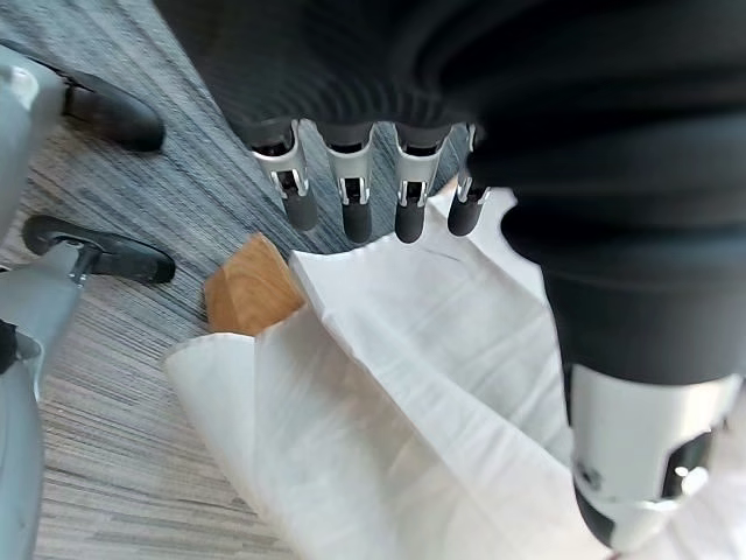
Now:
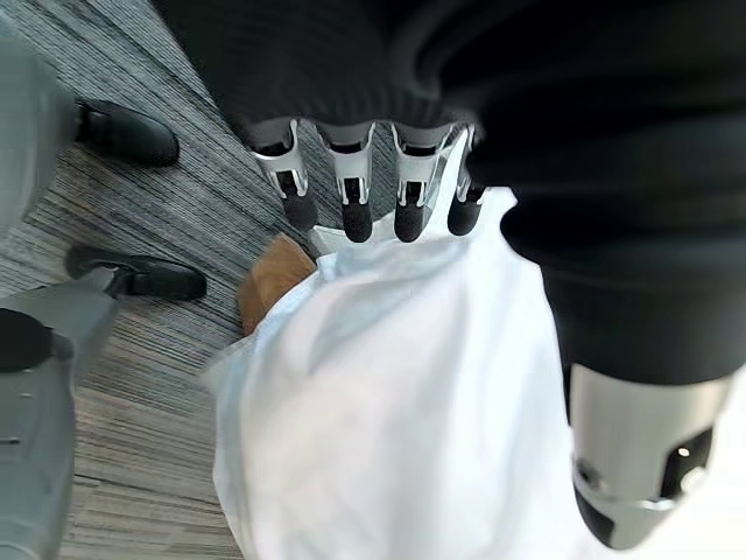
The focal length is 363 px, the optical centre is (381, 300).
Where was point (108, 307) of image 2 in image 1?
[73, 297]
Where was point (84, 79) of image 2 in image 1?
[72, 49]
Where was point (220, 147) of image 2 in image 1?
[209, 140]
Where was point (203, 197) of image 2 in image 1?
[183, 187]
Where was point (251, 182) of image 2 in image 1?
[235, 179]
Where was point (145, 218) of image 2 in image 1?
[116, 200]
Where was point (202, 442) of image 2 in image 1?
[144, 431]
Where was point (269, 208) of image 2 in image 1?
[251, 207]
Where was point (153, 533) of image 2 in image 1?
[79, 518]
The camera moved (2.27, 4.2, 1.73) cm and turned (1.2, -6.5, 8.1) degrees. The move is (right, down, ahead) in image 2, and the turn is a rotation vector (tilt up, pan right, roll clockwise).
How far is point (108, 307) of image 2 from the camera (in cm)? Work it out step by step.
Match in image 1: (73, 297)
Lens distortion: small
Corrected for the turn = (73, 297) rotated by (-1.2, 6.5, -8.1) degrees = (140, 342)
Disparity in y = 342 - 307 = 35 px
Pixels from centre = 342 - 300 = 42 px
Depth = (focal length × move down - pixels from centre × move ahead) / disparity = (363 × 4.2 - 42 × 1.73) / 35 = (1524.6 - 72.66) / 35 = 1451.94 / 35 = 41.5 cm
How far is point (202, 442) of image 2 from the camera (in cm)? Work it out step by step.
Match in image 1: (144, 431)
Lens distortion: small
Corrected for the turn = (144, 431) rotated by (-1.2, 6.5, -8.1) degrees = (217, 459)
Disparity in y = 459 - 442 = 17 px
Pixels from centre = 459 - 300 = 159 px
Depth = (focal length × move down - pixels from centre × move ahead) / disparity = (363 × 4.2 - 159 × 1.73) / 17 = (1524.6 - 275.07) / 17 = 1249.53 / 17 = 73.5 cm
